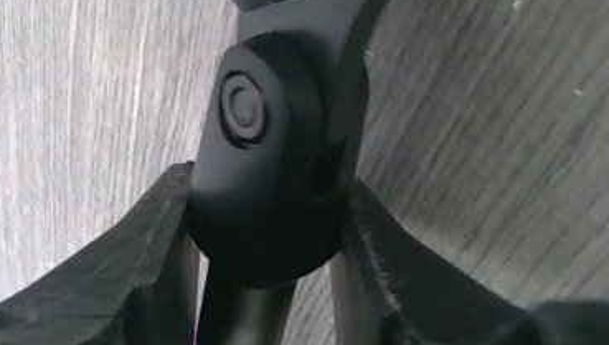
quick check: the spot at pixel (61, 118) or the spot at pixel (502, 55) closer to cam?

the spot at pixel (502, 55)

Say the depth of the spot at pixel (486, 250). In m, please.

0.137 meters

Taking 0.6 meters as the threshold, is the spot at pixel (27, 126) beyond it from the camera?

no

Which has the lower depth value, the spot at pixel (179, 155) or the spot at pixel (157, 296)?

the spot at pixel (157, 296)

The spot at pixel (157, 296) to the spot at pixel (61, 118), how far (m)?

0.135 meters

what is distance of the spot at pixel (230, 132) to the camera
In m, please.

0.111 meters

